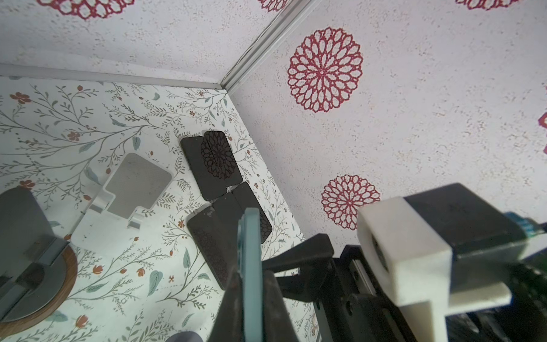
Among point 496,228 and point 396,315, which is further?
point 396,315

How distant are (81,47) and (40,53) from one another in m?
0.057

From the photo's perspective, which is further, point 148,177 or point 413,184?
point 413,184

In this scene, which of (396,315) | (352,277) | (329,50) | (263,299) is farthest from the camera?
(329,50)

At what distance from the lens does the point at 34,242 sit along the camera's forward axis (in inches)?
6.45

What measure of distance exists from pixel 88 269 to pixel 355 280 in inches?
12.64

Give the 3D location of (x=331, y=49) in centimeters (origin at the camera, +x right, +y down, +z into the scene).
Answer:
(15.6, -31.6, 57.8)

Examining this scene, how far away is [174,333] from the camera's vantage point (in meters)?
0.298

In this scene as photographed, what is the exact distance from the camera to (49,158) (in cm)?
25.6

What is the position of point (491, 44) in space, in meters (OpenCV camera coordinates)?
(0.436, -0.239, 0.456)

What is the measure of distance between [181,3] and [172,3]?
18 millimetres

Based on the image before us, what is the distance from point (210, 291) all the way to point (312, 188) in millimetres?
445

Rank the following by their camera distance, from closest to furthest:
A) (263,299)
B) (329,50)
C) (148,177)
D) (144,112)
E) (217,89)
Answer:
(263,299), (148,177), (144,112), (329,50), (217,89)

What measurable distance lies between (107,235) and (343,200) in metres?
0.608

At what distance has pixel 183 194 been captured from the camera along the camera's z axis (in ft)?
1.324

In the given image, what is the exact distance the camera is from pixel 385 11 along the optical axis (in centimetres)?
50.9

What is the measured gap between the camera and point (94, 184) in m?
0.288

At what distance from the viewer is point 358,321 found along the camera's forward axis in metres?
0.132

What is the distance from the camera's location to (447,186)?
9.7 cm

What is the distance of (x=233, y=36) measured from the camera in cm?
54.4

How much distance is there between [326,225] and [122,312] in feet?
1.961

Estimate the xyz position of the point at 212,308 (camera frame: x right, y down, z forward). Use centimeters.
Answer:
(-11.1, 23.0, 36.0)
